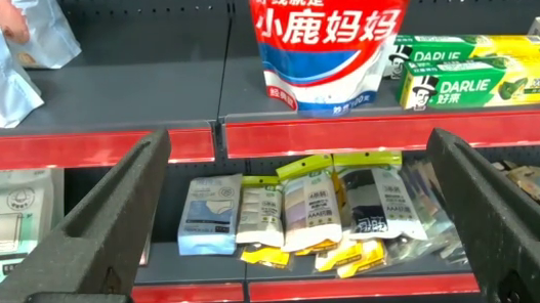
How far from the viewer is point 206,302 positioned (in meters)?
0.698

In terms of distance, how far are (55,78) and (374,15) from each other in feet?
1.354

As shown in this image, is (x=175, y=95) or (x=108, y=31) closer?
(x=175, y=95)

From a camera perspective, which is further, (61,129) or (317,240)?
(317,240)

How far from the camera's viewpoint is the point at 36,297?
0.201ft

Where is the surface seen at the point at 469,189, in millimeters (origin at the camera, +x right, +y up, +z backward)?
(59, -11, -99)

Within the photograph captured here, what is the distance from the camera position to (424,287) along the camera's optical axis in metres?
0.721

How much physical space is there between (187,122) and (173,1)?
0.305 metres

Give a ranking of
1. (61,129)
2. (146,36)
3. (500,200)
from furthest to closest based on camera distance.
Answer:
1. (146,36)
2. (61,129)
3. (500,200)

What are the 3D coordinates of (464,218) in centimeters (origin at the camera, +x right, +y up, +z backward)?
(5.9, -2.0, -10.2)

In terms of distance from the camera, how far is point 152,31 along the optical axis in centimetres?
55.1

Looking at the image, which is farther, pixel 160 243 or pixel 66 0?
pixel 160 243

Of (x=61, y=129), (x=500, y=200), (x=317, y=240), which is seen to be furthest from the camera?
(x=317, y=240)

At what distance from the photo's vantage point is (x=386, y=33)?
12.58 inches

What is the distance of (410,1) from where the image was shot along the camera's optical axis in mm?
576

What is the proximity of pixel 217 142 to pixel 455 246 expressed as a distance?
605mm

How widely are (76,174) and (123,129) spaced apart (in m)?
0.526

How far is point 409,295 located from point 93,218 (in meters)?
0.789

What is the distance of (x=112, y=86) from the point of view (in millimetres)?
437

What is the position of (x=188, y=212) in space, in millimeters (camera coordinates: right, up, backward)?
(-179, -133, -735)

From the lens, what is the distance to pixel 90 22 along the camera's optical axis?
0.579 m

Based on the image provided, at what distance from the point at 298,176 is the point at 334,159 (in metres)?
0.092

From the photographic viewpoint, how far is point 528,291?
0.241 ft
